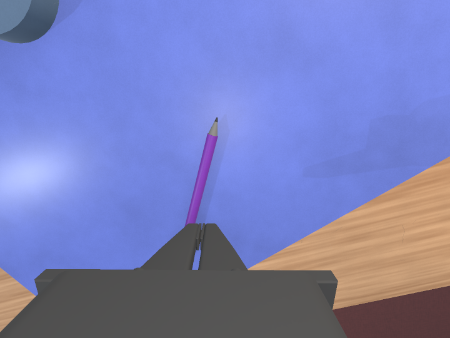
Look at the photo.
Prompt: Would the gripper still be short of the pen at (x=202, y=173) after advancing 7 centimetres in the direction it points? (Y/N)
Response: N

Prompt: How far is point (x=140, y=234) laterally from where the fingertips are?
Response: The TCP must translate sideways to align with point (x=140, y=234), by 6.2 centimetres left.

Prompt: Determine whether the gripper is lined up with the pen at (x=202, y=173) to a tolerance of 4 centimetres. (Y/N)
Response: Y

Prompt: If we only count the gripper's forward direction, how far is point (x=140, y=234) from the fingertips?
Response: The fingertips would draw level with point (x=140, y=234) after a forward move of 5.5 centimetres.

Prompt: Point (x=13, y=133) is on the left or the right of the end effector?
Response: Point (x=13, y=133) is positioned to the gripper's left.

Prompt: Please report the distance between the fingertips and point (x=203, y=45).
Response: The gap between the jaw tips and point (x=203, y=45) is about 12.2 centimetres.

